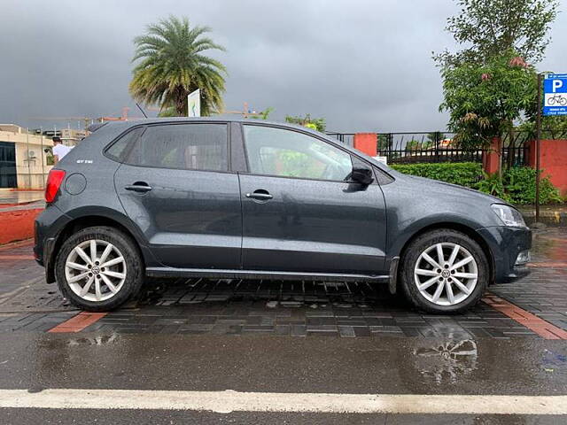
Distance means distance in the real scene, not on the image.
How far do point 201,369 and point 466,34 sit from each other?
14.3 meters

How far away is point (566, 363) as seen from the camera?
3180 mm

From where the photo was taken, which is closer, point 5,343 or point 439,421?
point 439,421

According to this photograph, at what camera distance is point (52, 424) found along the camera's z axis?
2.40 meters

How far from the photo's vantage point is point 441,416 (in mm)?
2488

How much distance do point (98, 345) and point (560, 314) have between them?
4.04 m

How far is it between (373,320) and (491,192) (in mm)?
9398

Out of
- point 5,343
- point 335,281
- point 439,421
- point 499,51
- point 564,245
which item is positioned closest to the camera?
point 439,421

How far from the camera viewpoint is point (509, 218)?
166 inches

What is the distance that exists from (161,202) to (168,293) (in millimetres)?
1299

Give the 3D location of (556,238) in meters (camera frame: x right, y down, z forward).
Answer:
(5.34, 0.51, 9.01)

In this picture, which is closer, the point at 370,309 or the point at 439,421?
the point at 439,421

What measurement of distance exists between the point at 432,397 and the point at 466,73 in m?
11.0

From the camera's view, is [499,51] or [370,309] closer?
[370,309]

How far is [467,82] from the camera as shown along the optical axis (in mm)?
11969

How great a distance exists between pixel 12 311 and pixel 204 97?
17.8 meters

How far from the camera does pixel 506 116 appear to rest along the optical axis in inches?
463

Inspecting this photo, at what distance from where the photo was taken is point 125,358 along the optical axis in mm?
3273

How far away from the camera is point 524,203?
12.3 meters

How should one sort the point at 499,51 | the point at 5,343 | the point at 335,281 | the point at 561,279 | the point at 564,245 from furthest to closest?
1. the point at 499,51
2. the point at 564,245
3. the point at 561,279
4. the point at 335,281
5. the point at 5,343

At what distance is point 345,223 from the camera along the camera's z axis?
4.09 meters

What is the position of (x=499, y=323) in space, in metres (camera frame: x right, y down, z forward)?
(1.88, 0.97, 4.03)

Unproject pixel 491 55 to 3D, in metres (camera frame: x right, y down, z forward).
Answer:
(6.21, -4.70, 13.79)
